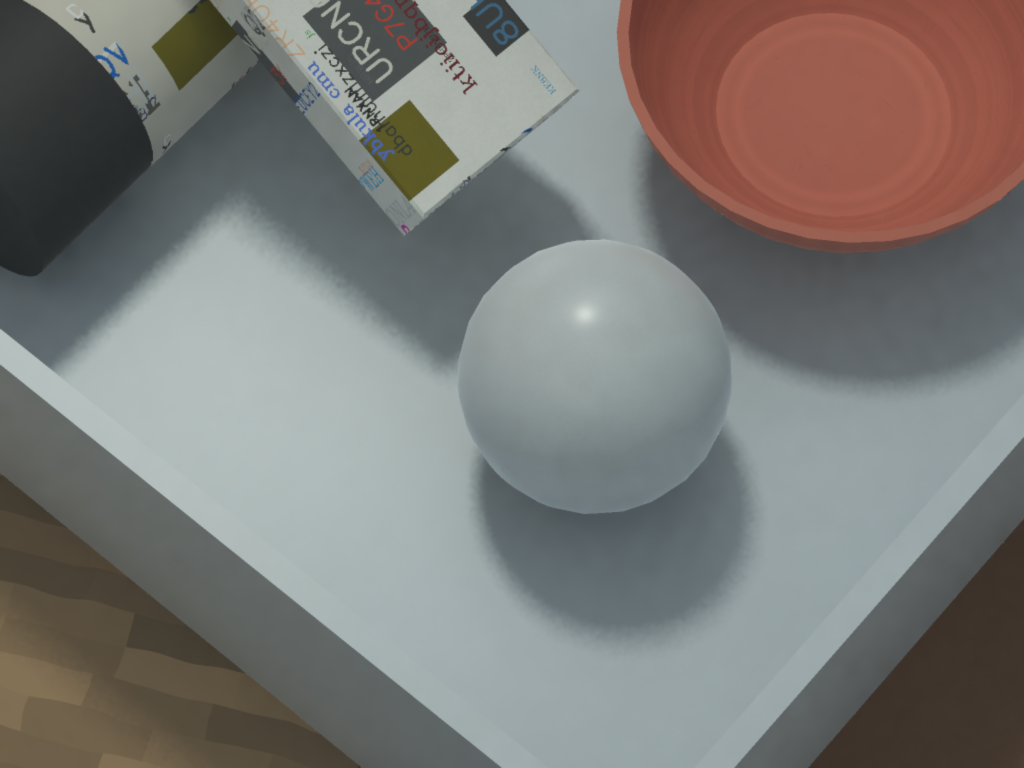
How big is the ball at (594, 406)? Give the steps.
True span ≈ 6.5 cm
Endpoints: (594, 240), (594, 512)
Span in the image = 512 - 240 = 272 px
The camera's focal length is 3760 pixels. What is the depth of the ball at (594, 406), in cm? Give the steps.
Depth = focal length * true span / span in the image = 3760 * 6.5 / 272 = 89.9 cm
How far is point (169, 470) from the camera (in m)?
0.861
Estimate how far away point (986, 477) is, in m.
0.864
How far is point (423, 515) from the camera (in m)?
0.936
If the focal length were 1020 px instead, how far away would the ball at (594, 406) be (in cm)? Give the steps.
Depth = focal length * true span / span in the image = 1020 * 6.5 / 272 = 24.4 cm
